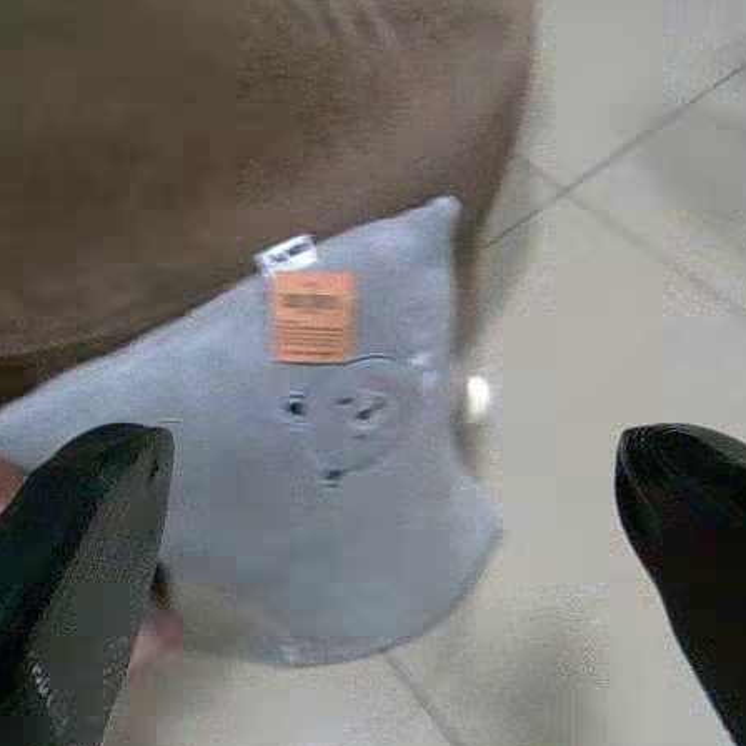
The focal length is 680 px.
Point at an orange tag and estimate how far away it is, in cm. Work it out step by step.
Pixel: (312, 315)
Opposite edges: (312, 270), (312, 363)
Apparent size = 363 - 270 = 93 px
Real size ~ 4.9 cm
Depth = focal length * real size / apparent size = 680 * 4.9 / 93 = 35.8 cm
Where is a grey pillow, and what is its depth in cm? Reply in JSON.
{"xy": [312, 480], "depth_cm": 39.0}
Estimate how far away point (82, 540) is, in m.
0.07
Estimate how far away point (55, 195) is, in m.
0.40
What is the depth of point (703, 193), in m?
0.88
